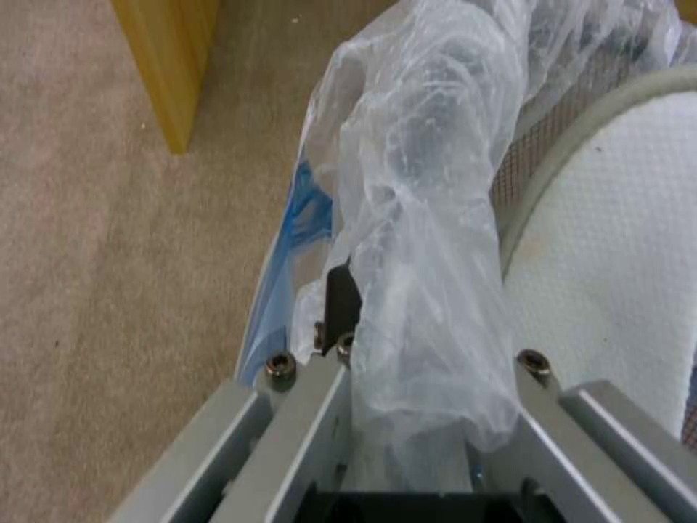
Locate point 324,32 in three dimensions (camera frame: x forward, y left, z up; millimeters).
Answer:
(721, 53, 346)

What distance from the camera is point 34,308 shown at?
0.458 m

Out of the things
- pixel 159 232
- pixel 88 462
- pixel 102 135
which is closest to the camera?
pixel 88 462

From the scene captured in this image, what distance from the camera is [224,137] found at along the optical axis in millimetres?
596

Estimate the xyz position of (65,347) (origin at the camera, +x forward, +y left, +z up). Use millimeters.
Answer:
(441, 358, -83)

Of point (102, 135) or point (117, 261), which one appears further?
point (102, 135)

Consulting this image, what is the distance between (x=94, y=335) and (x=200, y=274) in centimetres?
13.9

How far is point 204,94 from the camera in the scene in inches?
25.03

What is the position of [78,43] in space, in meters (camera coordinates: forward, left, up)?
(0.671, 0.520, 0.309)

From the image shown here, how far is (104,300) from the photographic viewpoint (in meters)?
0.469

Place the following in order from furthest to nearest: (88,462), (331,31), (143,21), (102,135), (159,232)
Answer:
1. (331,31)
2. (102,135)
3. (159,232)
4. (143,21)
5. (88,462)

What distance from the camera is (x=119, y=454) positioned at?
0.397 metres

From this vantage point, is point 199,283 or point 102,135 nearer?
point 199,283

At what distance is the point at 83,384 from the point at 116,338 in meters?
0.052

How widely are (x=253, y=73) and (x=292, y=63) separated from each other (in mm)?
75

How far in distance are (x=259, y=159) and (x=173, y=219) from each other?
0.150 meters

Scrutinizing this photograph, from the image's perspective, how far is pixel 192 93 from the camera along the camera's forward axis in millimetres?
607

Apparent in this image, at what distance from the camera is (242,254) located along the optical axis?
20.10 inches

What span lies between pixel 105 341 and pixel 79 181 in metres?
0.221

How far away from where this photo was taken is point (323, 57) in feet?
2.267

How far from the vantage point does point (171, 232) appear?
51.8cm

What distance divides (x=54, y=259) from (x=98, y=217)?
69 millimetres

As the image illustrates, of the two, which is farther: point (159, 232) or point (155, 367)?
point (159, 232)
